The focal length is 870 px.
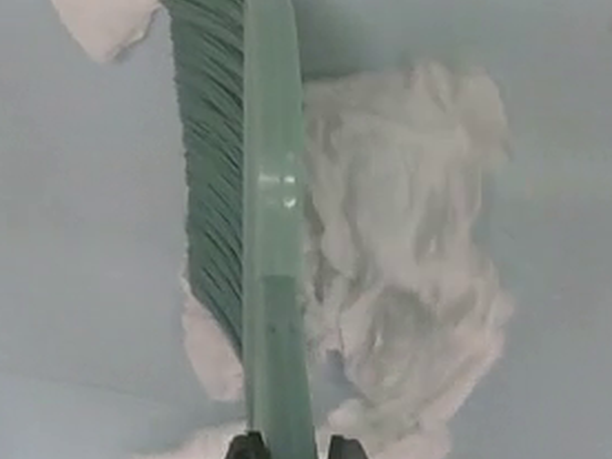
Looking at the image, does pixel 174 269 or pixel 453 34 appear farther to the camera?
pixel 174 269

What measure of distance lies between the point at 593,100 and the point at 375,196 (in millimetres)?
61

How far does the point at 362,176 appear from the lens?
23.7 centimetres

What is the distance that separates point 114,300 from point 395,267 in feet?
0.45

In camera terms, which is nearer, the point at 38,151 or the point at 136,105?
the point at 136,105

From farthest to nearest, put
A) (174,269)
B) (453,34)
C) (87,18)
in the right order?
(174,269)
(87,18)
(453,34)

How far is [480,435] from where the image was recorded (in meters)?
0.27

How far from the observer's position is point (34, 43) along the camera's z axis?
0.985ft

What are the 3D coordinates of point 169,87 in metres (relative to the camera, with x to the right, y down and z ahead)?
(-0.042, -0.043, 0.276)

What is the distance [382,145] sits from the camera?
0.23 meters

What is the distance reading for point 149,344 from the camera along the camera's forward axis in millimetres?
336

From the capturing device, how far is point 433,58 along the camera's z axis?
0.23 meters

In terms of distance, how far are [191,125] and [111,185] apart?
0.05 meters

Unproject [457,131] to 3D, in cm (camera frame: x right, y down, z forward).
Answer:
(3.9, -2.5, 22.9)

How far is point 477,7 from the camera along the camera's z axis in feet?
0.70

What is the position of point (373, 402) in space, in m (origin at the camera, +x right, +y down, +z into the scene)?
(0.022, 0.055, 0.273)

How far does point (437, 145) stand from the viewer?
0.23 meters

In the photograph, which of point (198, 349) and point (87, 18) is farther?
point (198, 349)

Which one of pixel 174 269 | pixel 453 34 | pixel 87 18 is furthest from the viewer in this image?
pixel 174 269

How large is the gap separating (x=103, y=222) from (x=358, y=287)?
116 mm

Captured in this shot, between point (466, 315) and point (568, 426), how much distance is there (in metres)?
0.04

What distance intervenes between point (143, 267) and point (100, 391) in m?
0.08

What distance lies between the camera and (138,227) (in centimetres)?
31.2
